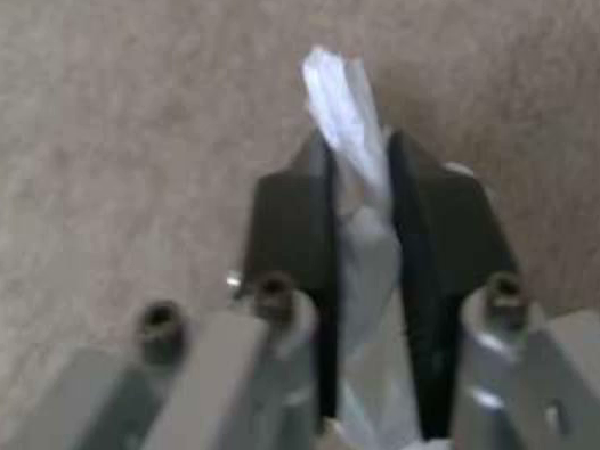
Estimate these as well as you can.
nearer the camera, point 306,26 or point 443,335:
point 443,335
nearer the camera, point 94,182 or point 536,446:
point 536,446
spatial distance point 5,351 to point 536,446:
152 mm
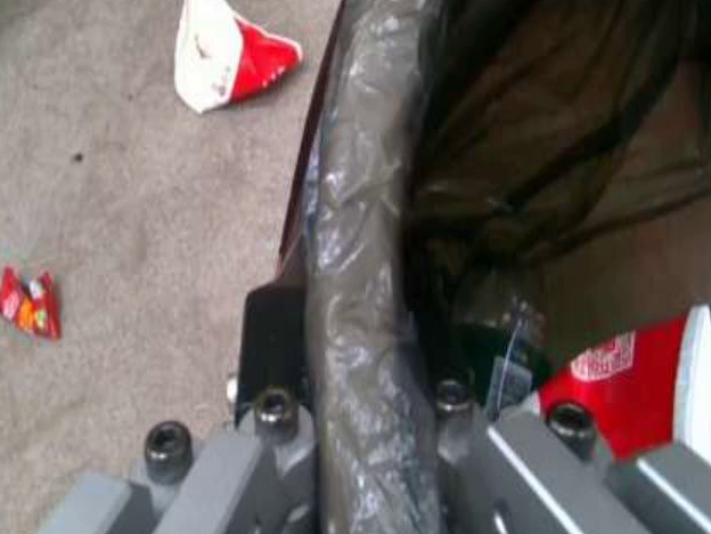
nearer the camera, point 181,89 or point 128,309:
point 128,309
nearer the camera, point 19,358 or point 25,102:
point 19,358
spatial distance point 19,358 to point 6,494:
103 mm
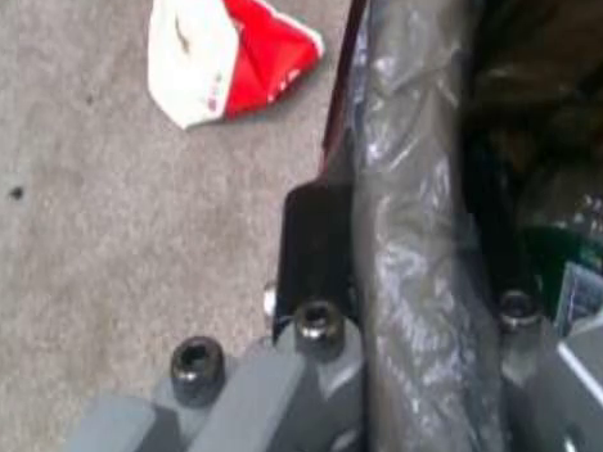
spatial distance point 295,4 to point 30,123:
253 mm
